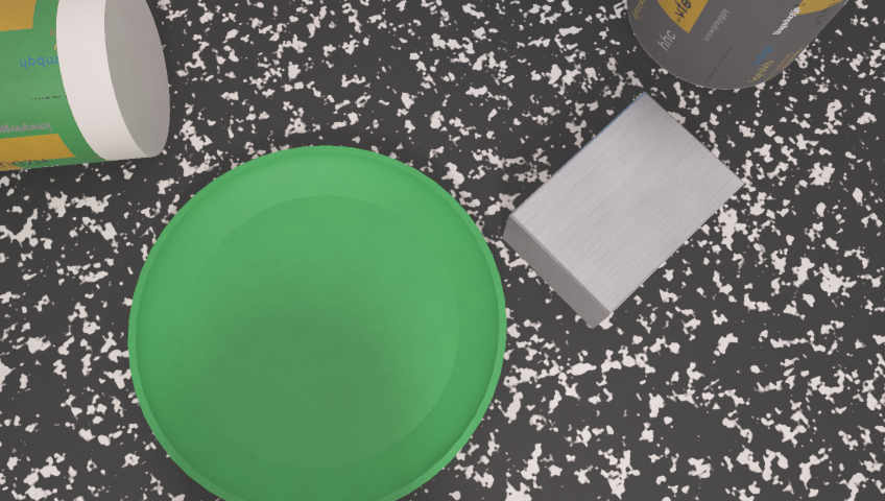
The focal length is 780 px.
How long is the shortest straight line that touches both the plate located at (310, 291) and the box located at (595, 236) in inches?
0.3 inches
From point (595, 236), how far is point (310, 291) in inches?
4.1 inches
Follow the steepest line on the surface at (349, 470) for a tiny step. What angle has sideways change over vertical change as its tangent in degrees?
67°
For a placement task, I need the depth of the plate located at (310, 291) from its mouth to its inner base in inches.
0.4 inches
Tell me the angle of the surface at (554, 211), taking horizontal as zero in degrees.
0°
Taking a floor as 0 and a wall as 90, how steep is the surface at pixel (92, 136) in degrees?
70°
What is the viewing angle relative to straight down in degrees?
15°
